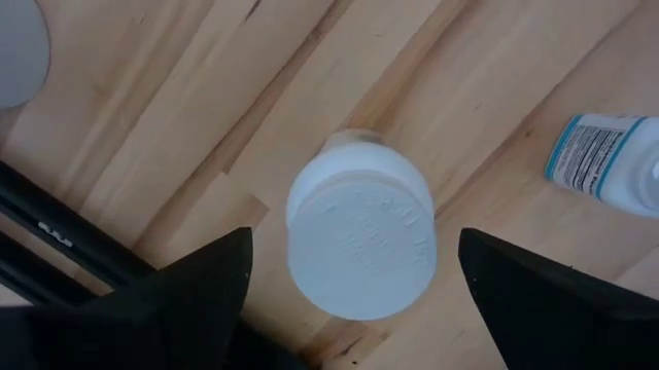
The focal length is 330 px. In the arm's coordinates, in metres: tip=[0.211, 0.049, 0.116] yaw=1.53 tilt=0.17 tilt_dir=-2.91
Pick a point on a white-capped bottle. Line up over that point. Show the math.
White-capped bottle: pixel (360, 231)
Where the gripper would land: (362, 245)
Error right in the image ≈ -0.001 m
Error up in the image ≈ 0.005 m
Image right, in the arm's axes = (cos(yaw), sin(yaw)) = (cos(1.53), sin(1.53)) = (0.041, 0.999)
Image up, in the arm's axes = (-sin(yaw), cos(yaw)) = (-0.999, 0.041)
Move = error right · image right + error up · image up = -0.001 · (0.041, 0.999) + 0.005 · (-0.999, 0.041) = (-0.005, -0.001) m
New position = tip + move = (0.211, 0.049) + (-0.005, -0.001) = (0.206, 0.048) m
Distance to move = √((-0.005)² + (-0.001)²) = 0.005 m
Already lined up (within 0.02 m)? 0.005 < 0.02, so yes
